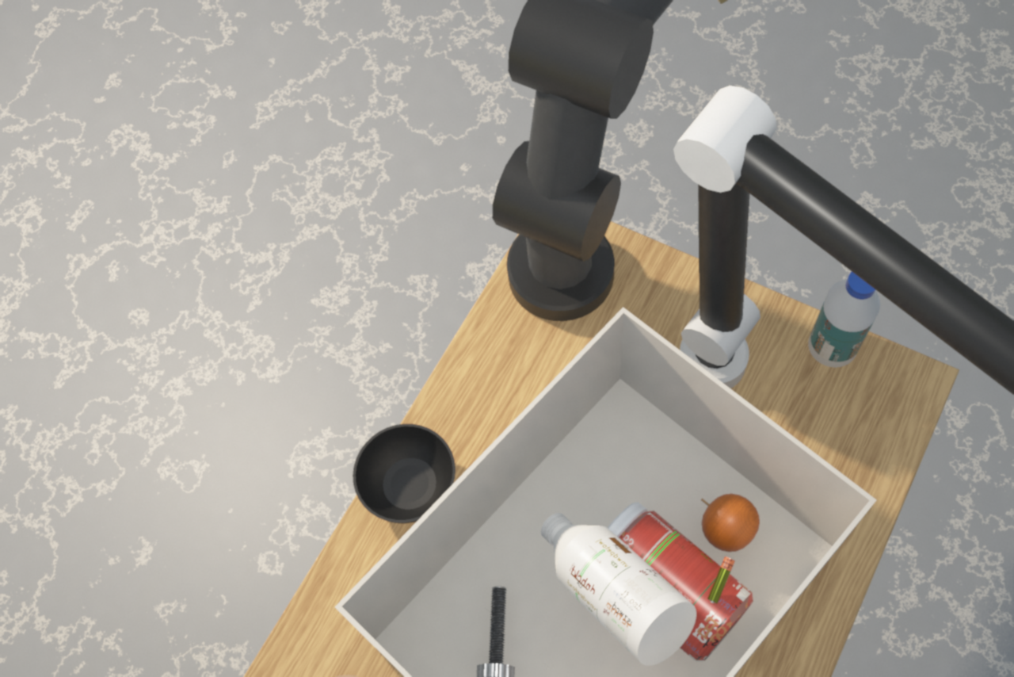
what is distance of the battery at [721, 579] to the camera
(Unit: cm) Write numbers in words. -> one hundred three centimetres
Estimate the depth separation of pixel [167, 66] relative to the bowl at [403, 472]. (Unit: cm) Write numbers in words. -> one hundred twenty centimetres
how far away is the bottle at [619, 589] from the camera in this shot
(Unit: cm) Write numbers in words. -> ninety-eight centimetres
The battery at [721, 579] from the bowl at [403, 472], distance (cm)? Write numbers in words. -> thirty-seven centimetres
